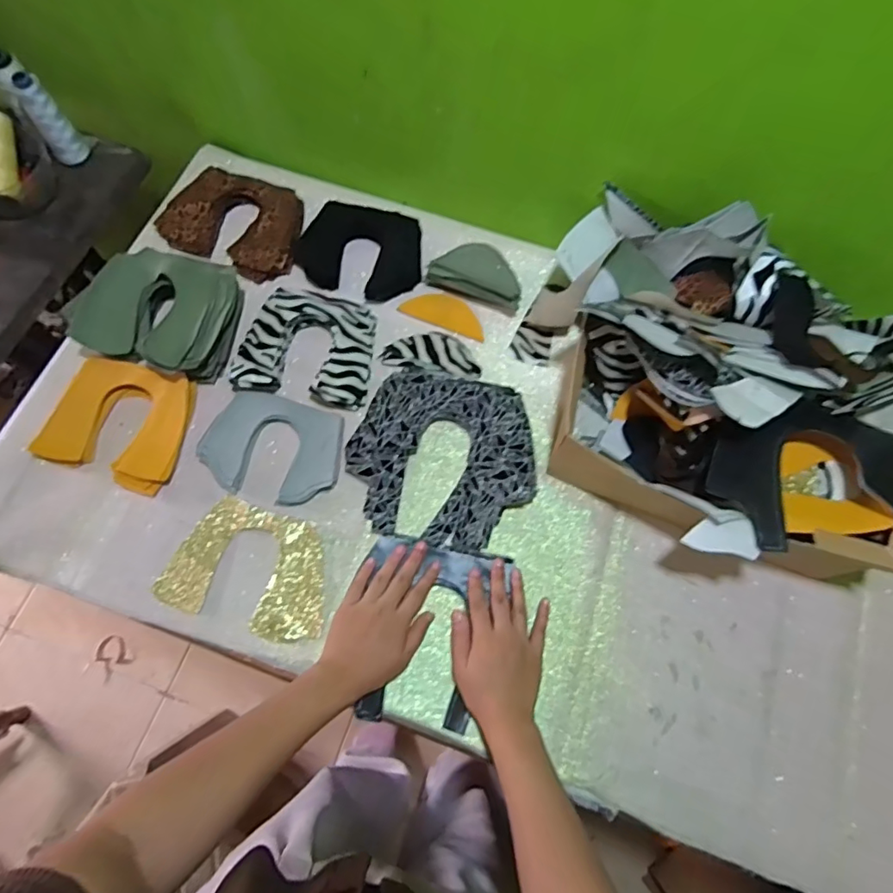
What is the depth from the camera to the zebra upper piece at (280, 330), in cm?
65.2
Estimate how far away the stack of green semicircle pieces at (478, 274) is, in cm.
69.6
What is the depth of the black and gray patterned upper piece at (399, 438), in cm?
61.4
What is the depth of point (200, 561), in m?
0.577
